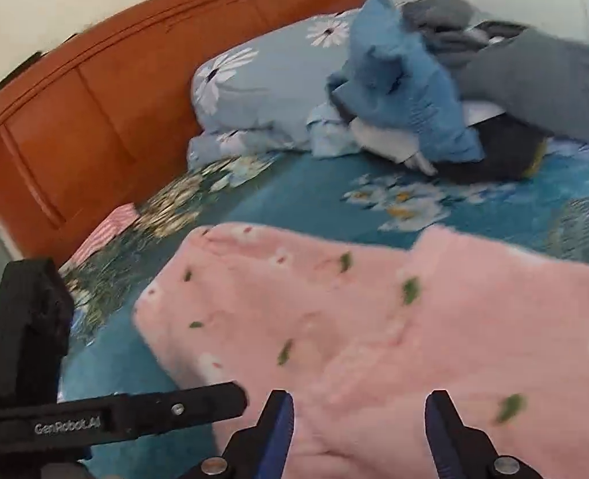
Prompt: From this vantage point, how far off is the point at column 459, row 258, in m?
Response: 0.195 m.

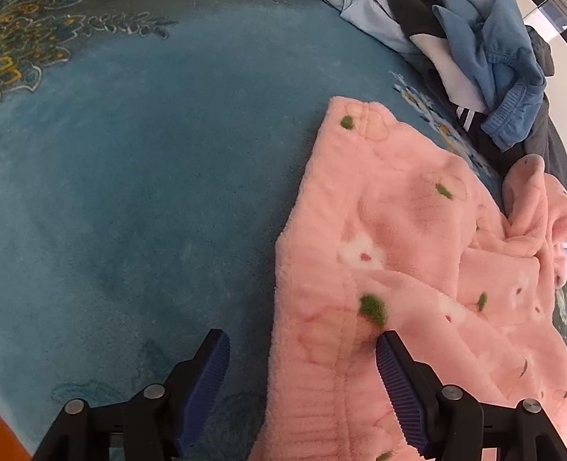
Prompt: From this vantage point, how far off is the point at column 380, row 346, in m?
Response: 0.106 m.

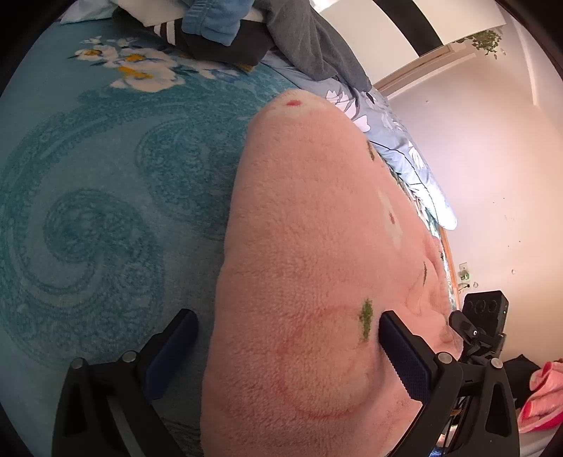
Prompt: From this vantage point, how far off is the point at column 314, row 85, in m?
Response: 0.302 m.

